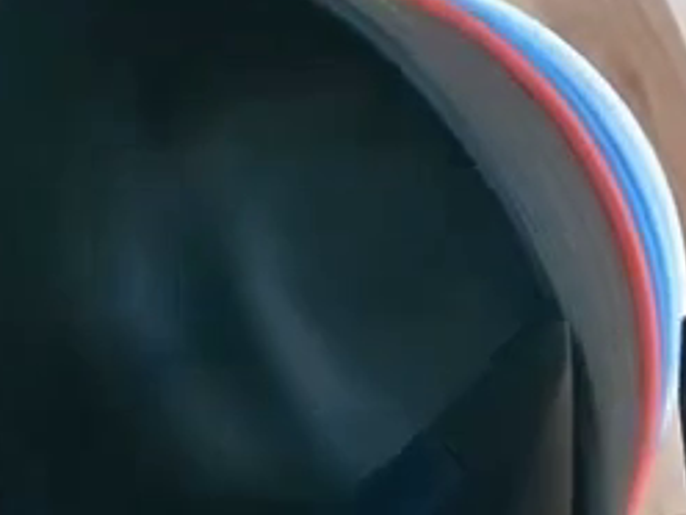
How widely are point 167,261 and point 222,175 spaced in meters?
0.026

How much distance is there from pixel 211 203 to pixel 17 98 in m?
0.049

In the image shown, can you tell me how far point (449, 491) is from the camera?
65mm

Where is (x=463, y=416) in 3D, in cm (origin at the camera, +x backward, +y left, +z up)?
(-7.8, -1.0, -1.4)

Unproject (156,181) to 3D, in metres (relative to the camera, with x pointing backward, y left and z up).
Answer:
(-0.220, 0.041, 0.018)

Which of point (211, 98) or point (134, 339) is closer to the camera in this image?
point (211, 98)

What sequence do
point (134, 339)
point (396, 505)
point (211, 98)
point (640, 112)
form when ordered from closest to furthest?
point (396, 505) < point (211, 98) < point (134, 339) < point (640, 112)

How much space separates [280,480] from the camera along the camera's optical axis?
9.27 inches

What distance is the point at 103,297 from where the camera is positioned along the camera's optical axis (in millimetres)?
228

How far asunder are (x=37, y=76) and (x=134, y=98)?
20 mm

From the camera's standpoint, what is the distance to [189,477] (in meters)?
0.231

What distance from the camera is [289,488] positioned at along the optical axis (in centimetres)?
23.4

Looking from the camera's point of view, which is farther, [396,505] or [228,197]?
[228,197]

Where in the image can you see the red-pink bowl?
(615, 256)

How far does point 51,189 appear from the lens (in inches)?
8.34

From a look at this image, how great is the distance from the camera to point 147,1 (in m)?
0.187

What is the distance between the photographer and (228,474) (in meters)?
0.234

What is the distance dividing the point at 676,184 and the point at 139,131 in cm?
14.7
